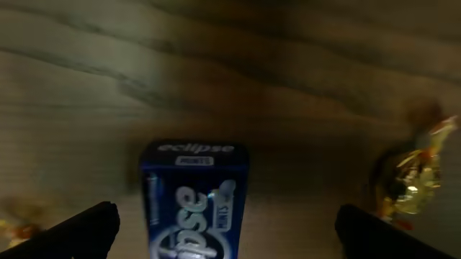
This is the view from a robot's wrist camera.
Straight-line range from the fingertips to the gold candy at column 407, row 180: eight centimetres.
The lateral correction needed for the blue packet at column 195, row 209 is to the left.
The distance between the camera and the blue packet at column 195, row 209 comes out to nine centimetres.
